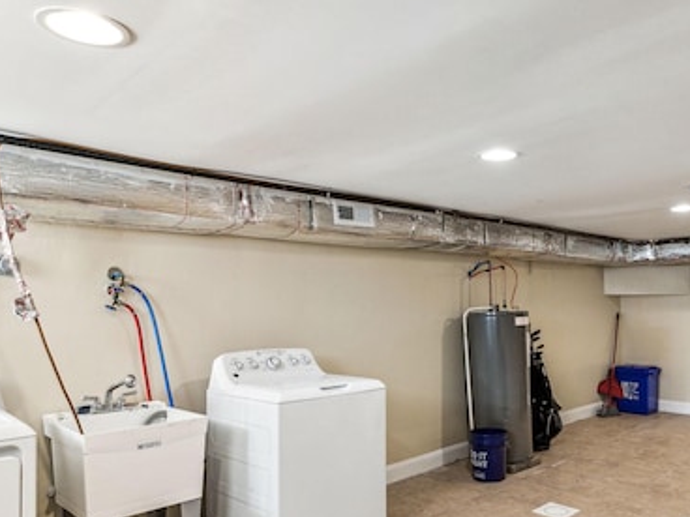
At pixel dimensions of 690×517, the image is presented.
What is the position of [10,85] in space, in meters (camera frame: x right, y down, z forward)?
(-1.05, -0.55, 2.09)

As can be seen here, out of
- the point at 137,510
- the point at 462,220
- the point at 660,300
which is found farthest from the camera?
the point at 660,300

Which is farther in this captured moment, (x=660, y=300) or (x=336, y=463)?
(x=660, y=300)

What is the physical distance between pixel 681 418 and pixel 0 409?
632 centimetres

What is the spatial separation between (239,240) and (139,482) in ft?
5.21

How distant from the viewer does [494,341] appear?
14.5ft

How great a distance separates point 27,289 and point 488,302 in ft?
12.2

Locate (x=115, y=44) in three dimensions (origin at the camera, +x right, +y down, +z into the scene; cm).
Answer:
(-61, -58, 173)

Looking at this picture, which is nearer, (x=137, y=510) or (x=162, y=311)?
(x=137, y=510)

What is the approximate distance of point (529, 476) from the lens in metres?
4.10

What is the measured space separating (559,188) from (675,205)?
112cm

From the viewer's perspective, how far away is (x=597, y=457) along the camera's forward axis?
4484 millimetres

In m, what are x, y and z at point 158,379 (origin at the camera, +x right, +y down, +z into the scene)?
(-1.00, 0.68, 3.26)

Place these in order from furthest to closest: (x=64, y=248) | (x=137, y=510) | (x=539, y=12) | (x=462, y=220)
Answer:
(x=462, y=220) → (x=64, y=248) → (x=137, y=510) → (x=539, y=12)

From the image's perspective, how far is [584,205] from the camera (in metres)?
3.81

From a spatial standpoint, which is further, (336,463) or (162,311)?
(162,311)

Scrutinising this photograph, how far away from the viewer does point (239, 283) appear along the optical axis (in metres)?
3.62

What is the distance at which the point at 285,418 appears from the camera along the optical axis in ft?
8.61

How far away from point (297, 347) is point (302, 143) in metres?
1.62

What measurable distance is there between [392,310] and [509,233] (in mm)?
1138

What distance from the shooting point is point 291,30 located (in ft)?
5.21

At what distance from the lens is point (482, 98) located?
197cm

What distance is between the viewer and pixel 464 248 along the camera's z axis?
426 centimetres
